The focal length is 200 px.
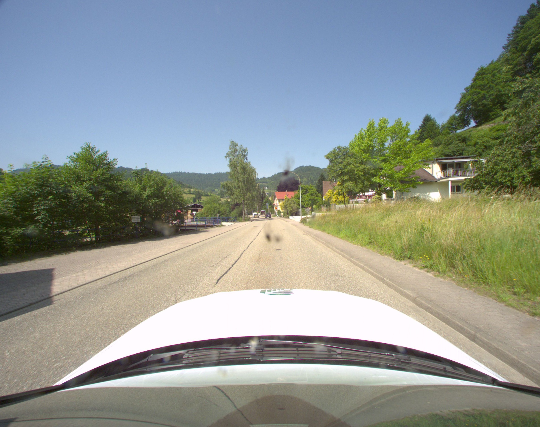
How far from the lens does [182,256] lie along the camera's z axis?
8.19 meters

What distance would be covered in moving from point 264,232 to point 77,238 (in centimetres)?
1179

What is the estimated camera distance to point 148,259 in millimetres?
7600

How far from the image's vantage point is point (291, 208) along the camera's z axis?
47225 millimetres

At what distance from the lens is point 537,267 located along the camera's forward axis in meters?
3.10

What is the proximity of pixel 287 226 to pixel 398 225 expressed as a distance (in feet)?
55.7

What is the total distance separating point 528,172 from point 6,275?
916 inches

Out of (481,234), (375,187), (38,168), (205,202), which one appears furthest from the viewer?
(205,202)

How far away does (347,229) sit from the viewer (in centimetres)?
1081

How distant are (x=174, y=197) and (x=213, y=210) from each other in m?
34.2

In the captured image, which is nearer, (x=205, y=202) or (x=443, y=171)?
(x=443, y=171)

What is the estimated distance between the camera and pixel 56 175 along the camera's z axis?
11.9 metres

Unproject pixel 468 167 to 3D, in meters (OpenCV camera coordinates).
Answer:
(13.03, -2.95, 13.49)

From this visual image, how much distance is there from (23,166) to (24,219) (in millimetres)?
4092

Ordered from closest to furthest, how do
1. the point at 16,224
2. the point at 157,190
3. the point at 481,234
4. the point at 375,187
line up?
the point at 481,234 → the point at 16,224 → the point at 157,190 → the point at 375,187

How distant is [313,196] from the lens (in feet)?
181

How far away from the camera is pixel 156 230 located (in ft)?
59.9

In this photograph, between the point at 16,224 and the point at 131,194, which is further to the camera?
the point at 131,194

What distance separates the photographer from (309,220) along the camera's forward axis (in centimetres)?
2433

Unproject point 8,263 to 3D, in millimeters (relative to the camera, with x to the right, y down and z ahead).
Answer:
(-11789, 2262, 8991)

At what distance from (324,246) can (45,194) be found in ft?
49.0

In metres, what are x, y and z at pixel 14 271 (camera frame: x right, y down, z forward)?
(-9.46, 2.13, 7.39)

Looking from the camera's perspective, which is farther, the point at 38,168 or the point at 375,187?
the point at 375,187
